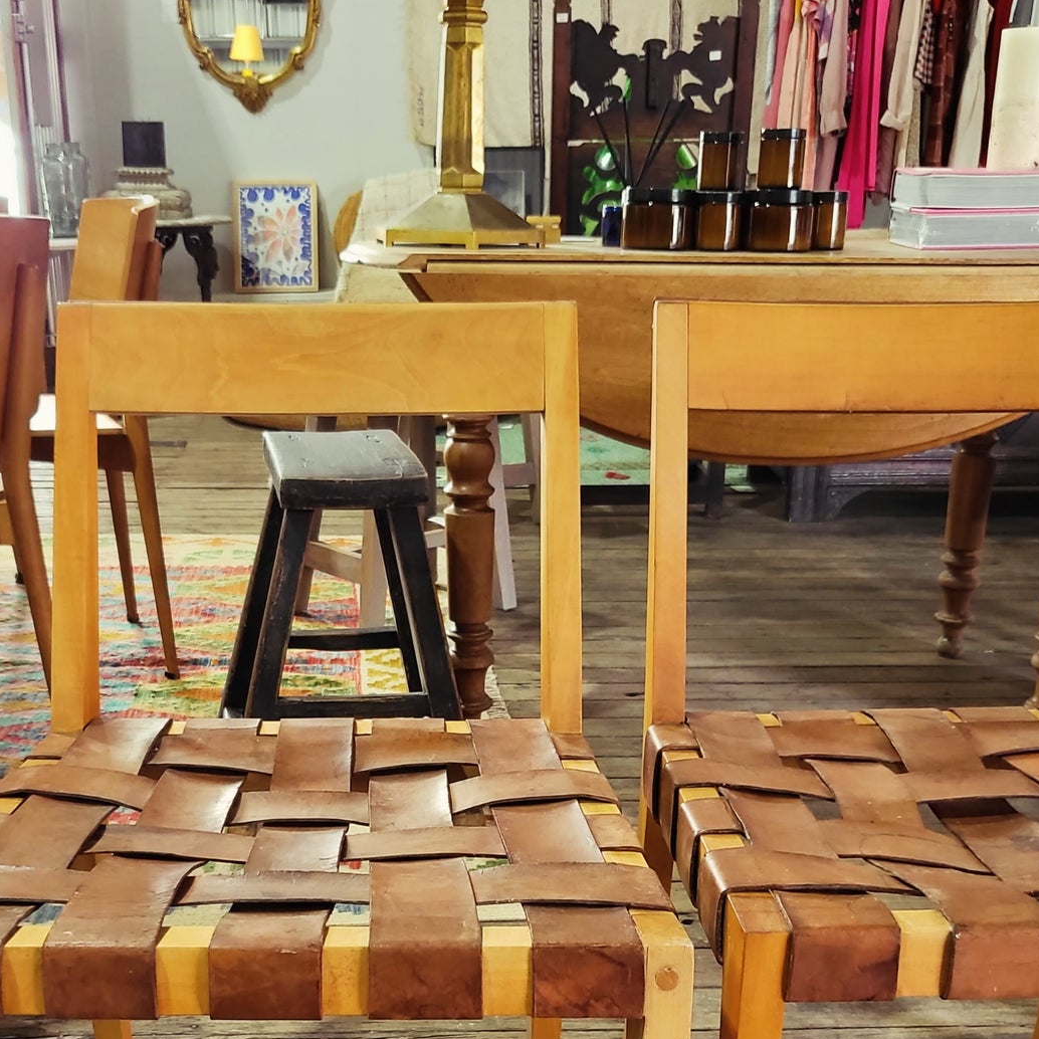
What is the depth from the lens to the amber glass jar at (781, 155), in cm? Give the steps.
Opposite edges: (781, 128), (781, 189)
Actual size parallel to the image plane ≈ 8.5 cm
Size in pixels = 189 - 128 = 61 px
Focal length ≈ 1300 px
Depth = focal length · actual size / size in pixels = 1300 · 8.5 / 61 = 181.1 cm
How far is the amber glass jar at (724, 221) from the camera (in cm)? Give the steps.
Opposite edges: (721, 190), (721, 251)
Actual size parallel to the image plane ≈ 8.4 cm
Size in pixels = 251 - 190 = 61 px
Depth = focal length · actual size / size in pixels = 1300 · 8.4 / 61 = 179.0 cm
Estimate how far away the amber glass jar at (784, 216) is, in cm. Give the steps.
Opposite edges: (748, 220), (813, 220)
Actual size parallel to the image plane ≈ 8.9 cm
Size in pixels = 813 - 748 = 65 px
Depth = focal length · actual size / size in pixels = 1300 · 8.9 / 65 = 178.0 cm
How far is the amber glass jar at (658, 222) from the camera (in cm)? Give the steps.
Opposite edges: (622, 219), (695, 219)
Actual size parallel to the image plane ≈ 10.4 cm
Size in pixels = 695 - 622 = 73 px
Depth = focal length · actual size / size in pixels = 1300 · 10.4 / 73 = 185.2 cm
